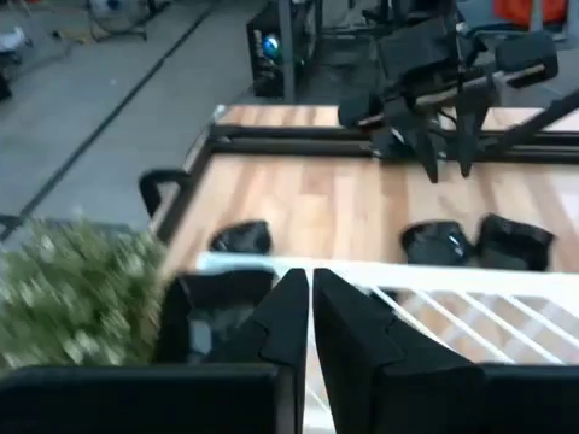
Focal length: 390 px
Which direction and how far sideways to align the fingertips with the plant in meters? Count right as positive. -0.164
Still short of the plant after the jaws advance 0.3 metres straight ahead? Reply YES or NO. NO
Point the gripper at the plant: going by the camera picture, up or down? down
